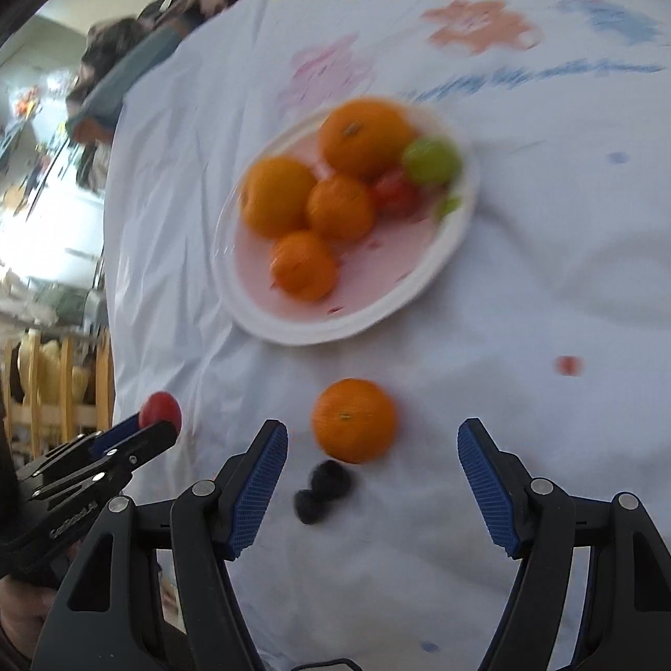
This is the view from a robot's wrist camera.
Ignoring perspective, the bigger of the green fruit seen at x=429, y=159 and the tangerine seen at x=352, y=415 is the tangerine.
The small red tomato seen at x=159, y=406 sits, compared with the tangerine, to the left in the photo.
To reach the white cloth seen at x=633, y=238, the tangerine would have to move horizontally in the image, toward the right.
If the robot picked up the plate seen at x=383, y=271, it would carry it to the white cloth seen at x=633, y=238 by moving it to the right in the frame.
Sliding the tangerine over to the plate seen at x=383, y=271 would move it in the image in this vertical direction: up.
The way the green fruit seen at x=429, y=159 must go, vertically in the frame, to land at the small red tomato seen at x=159, y=406 is down.
Horizontal move in the image needed to bring the small red tomato seen at x=159, y=406 to the green fruit seen at x=429, y=159: right.
Considering only the image's vertical axis, the way the white cloth seen at x=633, y=238 lies from the small red tomato seen at x=159, y=406 is up.
